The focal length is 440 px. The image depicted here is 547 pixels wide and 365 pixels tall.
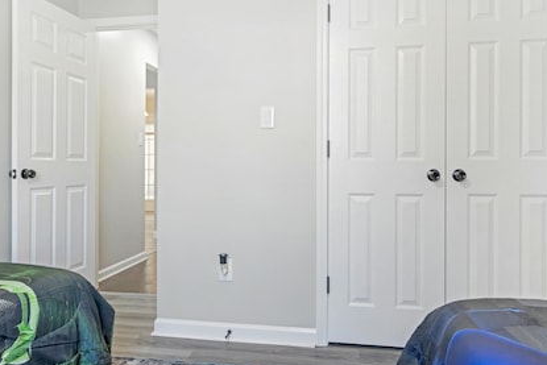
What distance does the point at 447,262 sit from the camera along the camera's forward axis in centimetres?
232

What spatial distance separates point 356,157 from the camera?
2.38m

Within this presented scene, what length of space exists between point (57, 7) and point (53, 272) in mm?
2262

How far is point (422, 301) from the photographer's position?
2.34m

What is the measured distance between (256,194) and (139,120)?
2.64 meters

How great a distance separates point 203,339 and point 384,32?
1960mm

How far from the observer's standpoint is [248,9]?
244 cm

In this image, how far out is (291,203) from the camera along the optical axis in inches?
96.1

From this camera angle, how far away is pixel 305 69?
7.85 ft

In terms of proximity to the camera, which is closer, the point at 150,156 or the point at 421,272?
the point at 421,272

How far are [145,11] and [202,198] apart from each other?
5.50 ft

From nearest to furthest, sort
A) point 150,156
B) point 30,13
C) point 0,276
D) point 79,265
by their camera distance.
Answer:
1. point 0,276
2. point 30,13
3. point 79,265
4. point 150,156

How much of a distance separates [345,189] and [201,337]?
117cm

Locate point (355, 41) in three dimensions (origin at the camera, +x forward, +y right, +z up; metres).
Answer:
(2.35, 0.44, 0.77)

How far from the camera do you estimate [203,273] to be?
2.54 m

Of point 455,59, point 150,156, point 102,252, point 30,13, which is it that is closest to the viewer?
point 455,59

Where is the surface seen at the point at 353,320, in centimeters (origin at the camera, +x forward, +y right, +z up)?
(241, 44, -75)

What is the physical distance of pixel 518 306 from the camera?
43.4 inches

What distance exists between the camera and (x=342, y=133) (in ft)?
7.86

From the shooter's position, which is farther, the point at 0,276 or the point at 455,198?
the point at 455,198

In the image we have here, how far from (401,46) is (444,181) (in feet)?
2.45

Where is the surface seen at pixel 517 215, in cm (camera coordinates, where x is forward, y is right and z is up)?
(226, 124, -16)
